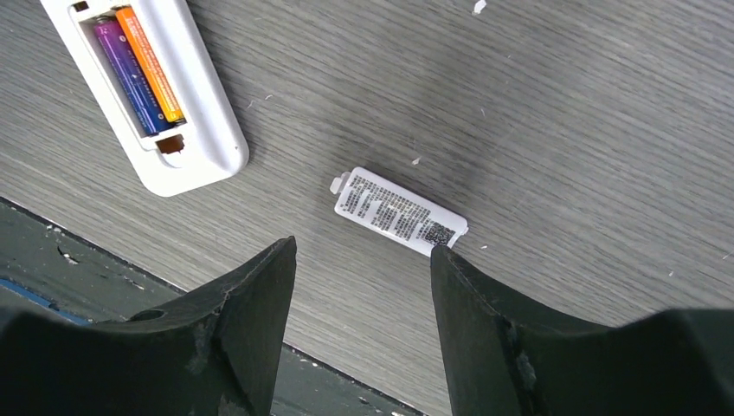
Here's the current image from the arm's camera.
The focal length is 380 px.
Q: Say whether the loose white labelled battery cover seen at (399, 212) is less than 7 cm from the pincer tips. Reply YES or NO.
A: YES
